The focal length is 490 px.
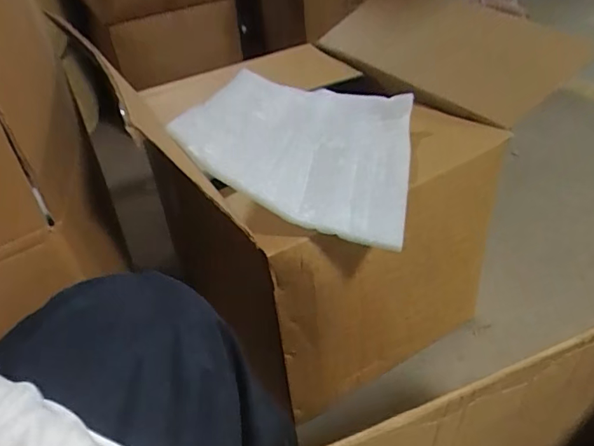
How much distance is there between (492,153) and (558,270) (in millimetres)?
463

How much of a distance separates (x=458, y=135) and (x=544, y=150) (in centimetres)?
87.7

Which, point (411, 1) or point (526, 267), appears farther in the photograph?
point (526, 267)

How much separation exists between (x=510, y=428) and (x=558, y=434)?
0.098 metres

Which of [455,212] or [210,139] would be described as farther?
[455,212]

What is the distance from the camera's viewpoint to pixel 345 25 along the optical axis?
35.65 inches

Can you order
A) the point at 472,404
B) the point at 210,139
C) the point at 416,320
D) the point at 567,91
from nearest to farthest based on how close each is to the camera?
the point at 472,404, the point at 210,139, the point at 416,320, the point at 567,91

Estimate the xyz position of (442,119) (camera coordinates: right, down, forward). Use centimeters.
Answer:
(21.1, -14.9, 70.7)

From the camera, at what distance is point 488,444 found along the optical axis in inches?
19.34

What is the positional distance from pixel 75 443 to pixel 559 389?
0.427 metres

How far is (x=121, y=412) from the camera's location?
0.314 meters

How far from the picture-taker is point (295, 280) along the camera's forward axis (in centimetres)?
59.3

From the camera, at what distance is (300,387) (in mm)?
744

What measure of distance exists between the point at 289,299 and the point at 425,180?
0.226 m

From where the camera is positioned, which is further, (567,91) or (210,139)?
(567,91)

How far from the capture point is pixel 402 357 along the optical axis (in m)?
0.817

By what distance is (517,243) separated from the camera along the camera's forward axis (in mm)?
1003

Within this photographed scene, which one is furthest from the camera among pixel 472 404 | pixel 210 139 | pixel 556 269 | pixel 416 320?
pixel 556 269

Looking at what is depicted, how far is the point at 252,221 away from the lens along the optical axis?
58.3cm

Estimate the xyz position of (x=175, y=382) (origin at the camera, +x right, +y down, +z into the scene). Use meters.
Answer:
(-0.082, 0.107, 0.327)

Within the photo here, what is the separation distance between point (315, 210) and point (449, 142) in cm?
22.6

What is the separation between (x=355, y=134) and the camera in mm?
674

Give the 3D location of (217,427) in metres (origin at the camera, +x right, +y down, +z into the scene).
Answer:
(-0.056, 0.143, 0.341)
